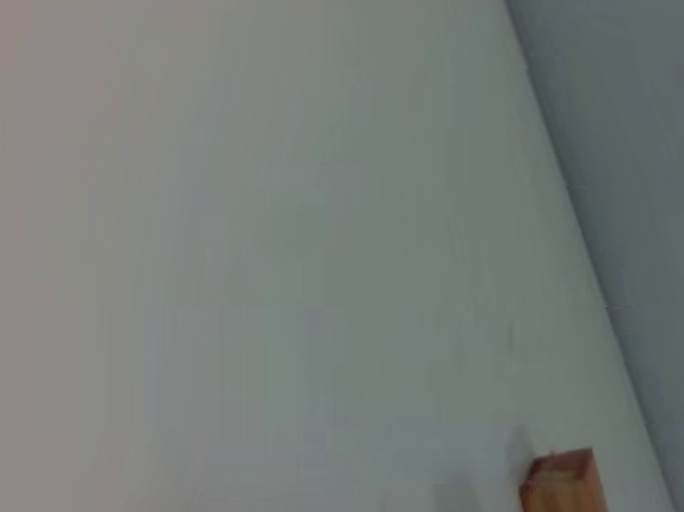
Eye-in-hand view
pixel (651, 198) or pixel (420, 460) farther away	Pixel (651, 198)
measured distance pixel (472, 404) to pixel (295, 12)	9.5cm
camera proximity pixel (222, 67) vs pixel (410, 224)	Pixel (222, 67)
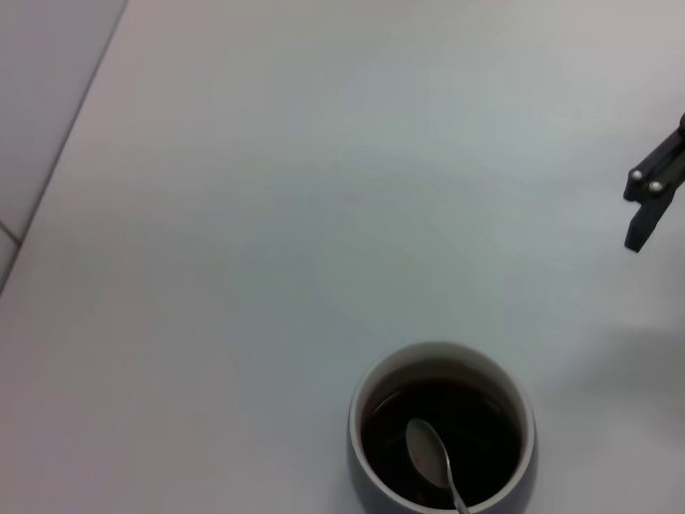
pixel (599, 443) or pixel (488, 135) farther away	Pixel (488, 135)
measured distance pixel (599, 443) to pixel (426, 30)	36.1cm
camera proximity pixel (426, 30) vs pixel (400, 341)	Pixel (400, 341)
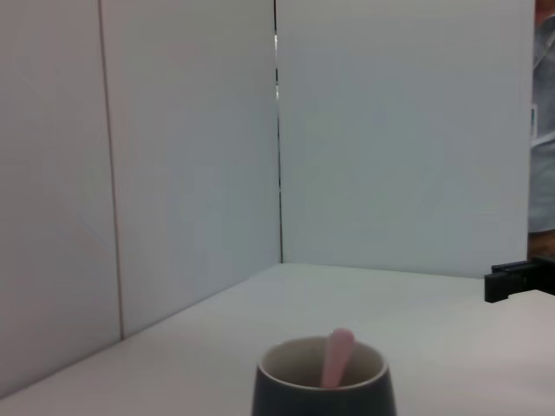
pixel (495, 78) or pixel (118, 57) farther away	Pixel (495, 78)
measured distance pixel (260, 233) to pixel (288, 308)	18.8cm
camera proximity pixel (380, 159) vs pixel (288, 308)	Pixel (288, 308)
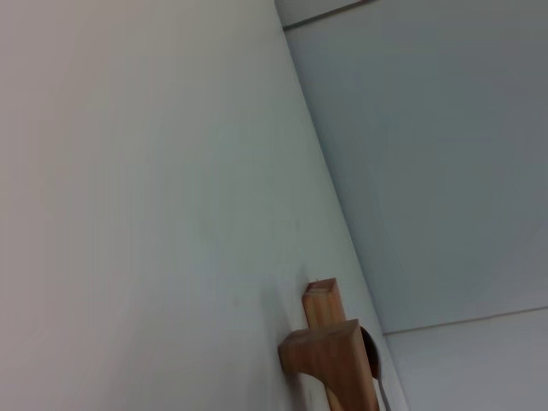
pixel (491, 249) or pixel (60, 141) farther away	Pixel (491, 249)
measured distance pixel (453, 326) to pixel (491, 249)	12.3cm
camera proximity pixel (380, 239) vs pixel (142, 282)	Pixel (142, 282)
